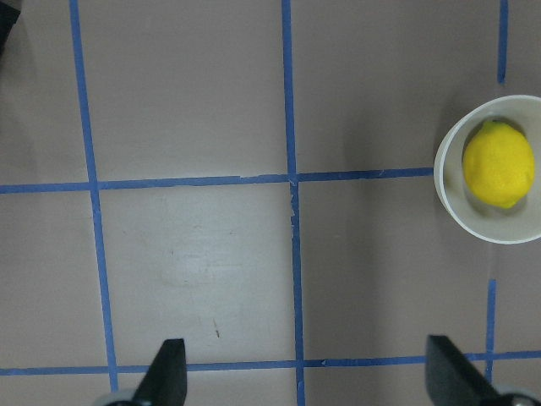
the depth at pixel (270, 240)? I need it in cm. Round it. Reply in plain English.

About 48 cm.

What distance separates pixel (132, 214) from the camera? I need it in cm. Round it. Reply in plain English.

It's 47 cm away.

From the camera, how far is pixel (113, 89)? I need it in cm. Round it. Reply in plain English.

45 cm or so.

